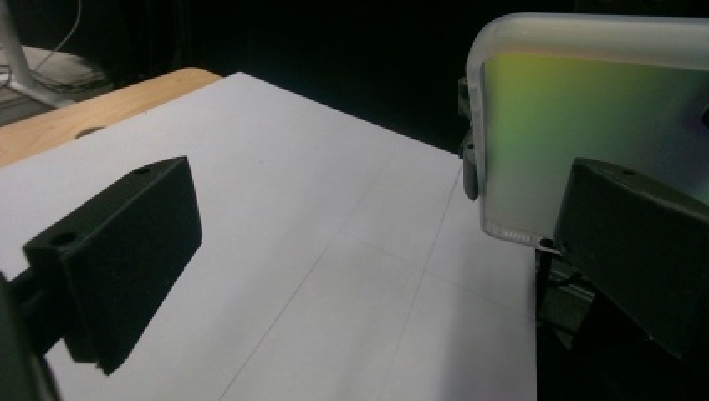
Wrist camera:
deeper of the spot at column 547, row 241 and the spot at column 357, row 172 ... The spot at column 357, row 172.
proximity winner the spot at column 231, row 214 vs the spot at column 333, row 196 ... The spot at column 231, row 214.
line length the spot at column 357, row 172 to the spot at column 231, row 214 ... 16 centimeters.
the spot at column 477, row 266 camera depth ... 37 centimeters.
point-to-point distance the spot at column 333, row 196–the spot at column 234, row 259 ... 14 centimeters.
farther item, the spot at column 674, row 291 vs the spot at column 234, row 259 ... The spot at column 234, row 259.
